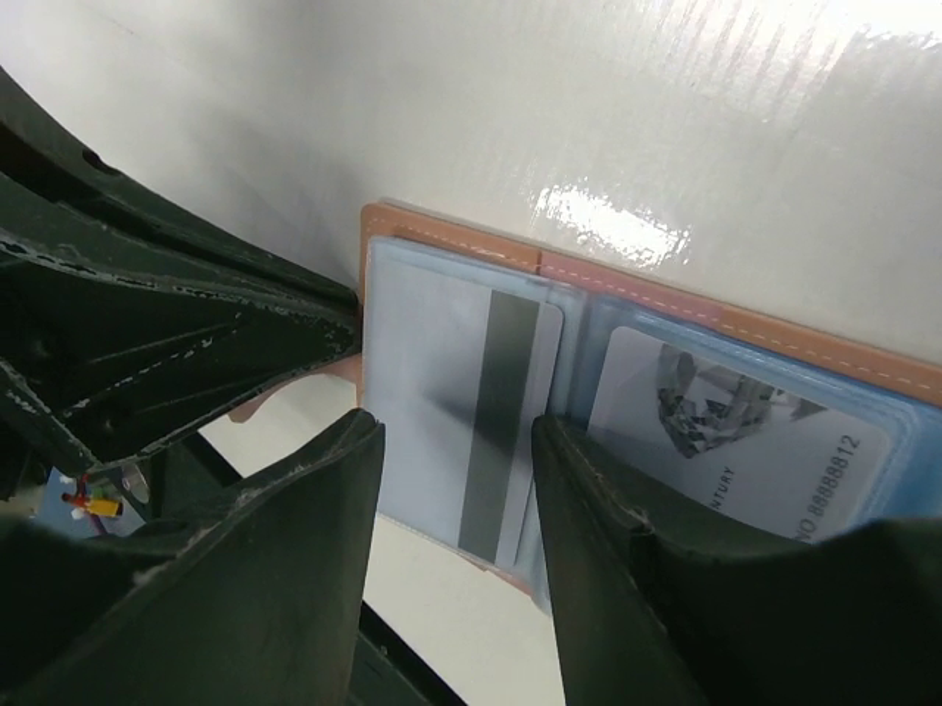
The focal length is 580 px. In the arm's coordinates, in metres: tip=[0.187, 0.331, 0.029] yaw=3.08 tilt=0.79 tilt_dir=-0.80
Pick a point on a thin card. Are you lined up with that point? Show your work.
Thin card: at (786, 464)
Spot straight below the gripper: (483, 409)
Error right in the picture ≈ 0.072 m
Error up in the picture ≈ 0.007 m, ignoring height (the point only appears below the landing spot because of the viewpoint)
Picture right, in the arm's axes = (cos(yaw), sin(yaw)) = (cos(3.08), sin(3.08)) = (-0.998, 0.062)
Picture up, in the arm's axes = (-sin(yaw), cos(yaw)) = (-0.062, -0.998)
Move = error right × picture right + error up × picture up = 0.072 × (-0.998, 0.062) + 0.007 × (-0.062, -0.998) = (-0.072, -0.003) m
New position = tip + move = (0.187, 0.331) + (-0.072, -0.003) = (0.115, 0.328) m
Length of the move = √((-0.072)² + (-0.003)²) = 0.072 m
Lined up (within 0.02 m)? 0.072 ≥ 0.02, so no
